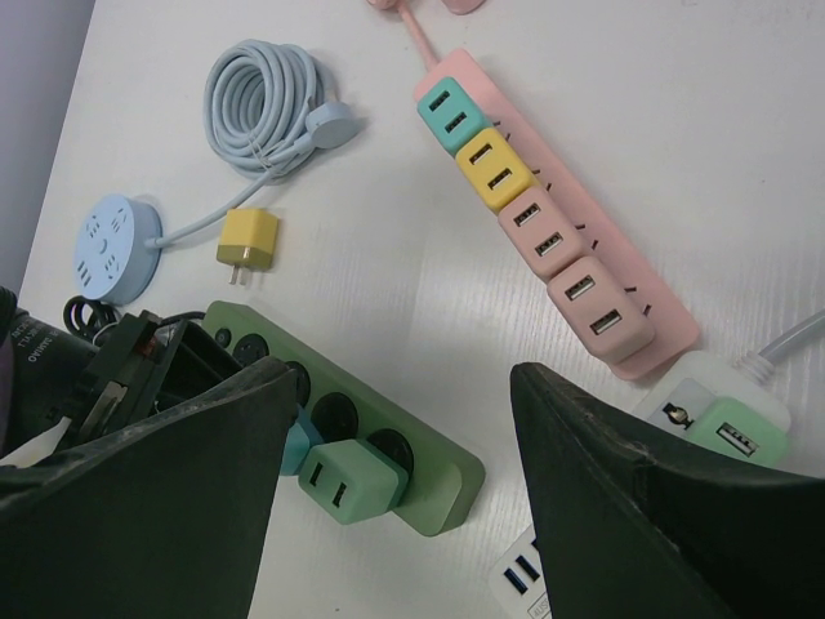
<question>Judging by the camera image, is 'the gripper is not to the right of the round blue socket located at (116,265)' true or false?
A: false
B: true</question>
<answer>A: false</answer>
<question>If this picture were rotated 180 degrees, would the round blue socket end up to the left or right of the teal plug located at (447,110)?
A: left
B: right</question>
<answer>B: right</answer>
